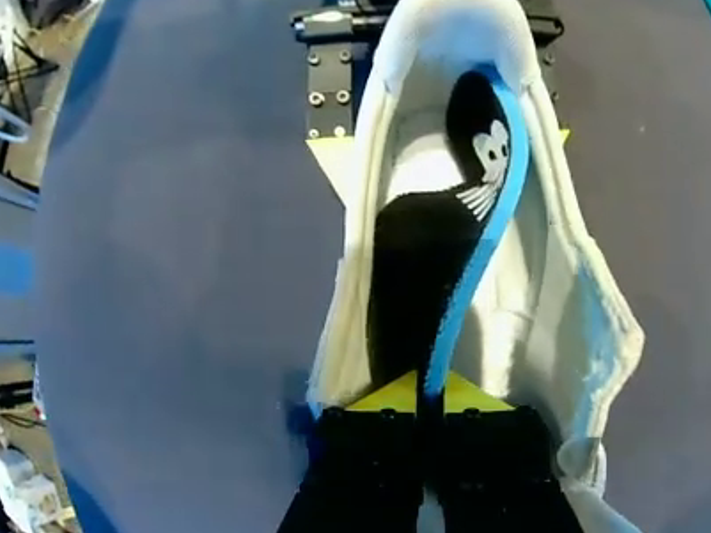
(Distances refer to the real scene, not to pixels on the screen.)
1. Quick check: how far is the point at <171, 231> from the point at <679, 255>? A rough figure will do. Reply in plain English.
~32 cm
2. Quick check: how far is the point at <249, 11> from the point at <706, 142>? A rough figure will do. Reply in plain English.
~36 cm
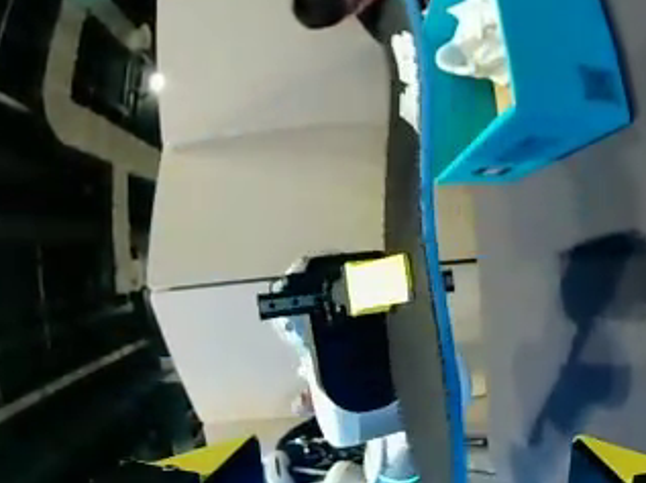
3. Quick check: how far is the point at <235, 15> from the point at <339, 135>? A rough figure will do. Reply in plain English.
~77 cm
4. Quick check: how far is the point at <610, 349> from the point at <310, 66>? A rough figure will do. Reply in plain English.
~175 cm
